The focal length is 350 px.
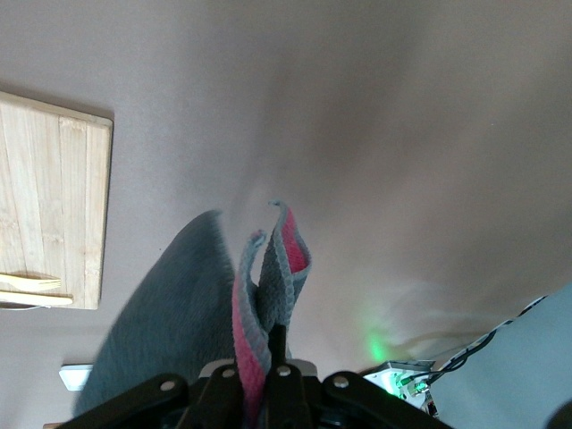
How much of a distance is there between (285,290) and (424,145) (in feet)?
1.018

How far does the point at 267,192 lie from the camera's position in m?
0.418

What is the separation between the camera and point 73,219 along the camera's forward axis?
1.280ft

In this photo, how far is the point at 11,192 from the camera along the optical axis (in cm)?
35.2

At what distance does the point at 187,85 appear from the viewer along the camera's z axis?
0.316 meters

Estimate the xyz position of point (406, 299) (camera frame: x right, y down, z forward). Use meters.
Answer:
(0.223, 0.159, 0.653)

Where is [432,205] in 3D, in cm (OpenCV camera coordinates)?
(19.6, -1.5, 47.0)

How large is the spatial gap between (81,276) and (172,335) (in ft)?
1.212

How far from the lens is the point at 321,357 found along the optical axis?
79.6 cm

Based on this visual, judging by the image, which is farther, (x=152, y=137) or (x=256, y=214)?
(x=256, y=214)

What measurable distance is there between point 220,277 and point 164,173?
0.235 metres

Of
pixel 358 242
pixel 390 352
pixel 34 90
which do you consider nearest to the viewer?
pixel 34 90

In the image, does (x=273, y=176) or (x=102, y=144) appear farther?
(x=273, y=176)

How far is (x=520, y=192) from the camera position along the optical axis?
47.6cm

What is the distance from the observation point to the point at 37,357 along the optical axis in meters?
0.636

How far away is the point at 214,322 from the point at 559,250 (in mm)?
669

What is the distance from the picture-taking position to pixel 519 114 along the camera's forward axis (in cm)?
38.3

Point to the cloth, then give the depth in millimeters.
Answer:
(171,305), 175 millimeters
